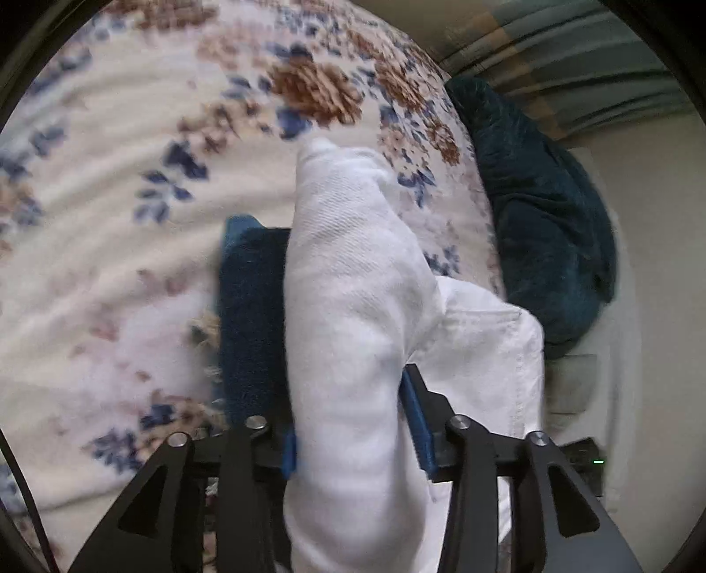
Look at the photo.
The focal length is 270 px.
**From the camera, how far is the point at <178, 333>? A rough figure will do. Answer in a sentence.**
The camera is 0.17 meters from the point at <178, 333>.

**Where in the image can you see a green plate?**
I don't see the green plate anywhere in the frame.

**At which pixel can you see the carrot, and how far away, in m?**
This image doesn't seem to have a carrot in it.

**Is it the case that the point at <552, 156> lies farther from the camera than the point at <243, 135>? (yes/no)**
Yes

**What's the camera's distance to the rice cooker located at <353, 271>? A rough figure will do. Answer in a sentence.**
I can't see the rice cooker here.

